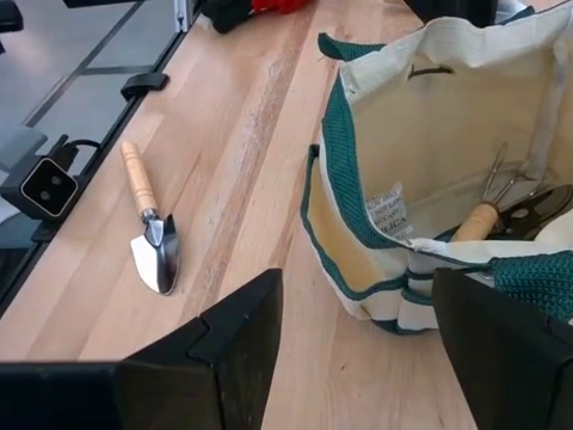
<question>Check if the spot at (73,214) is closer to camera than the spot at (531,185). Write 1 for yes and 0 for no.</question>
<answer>0</answer>
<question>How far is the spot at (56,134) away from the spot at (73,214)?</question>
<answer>about 1915 millimetres</answer>
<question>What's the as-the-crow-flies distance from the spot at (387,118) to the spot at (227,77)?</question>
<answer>about 291 millimetres</answer>
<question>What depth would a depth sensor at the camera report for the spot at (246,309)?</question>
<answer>about 78 millimetres</answer>
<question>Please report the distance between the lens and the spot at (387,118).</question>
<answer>about 237 millimetres</answer>
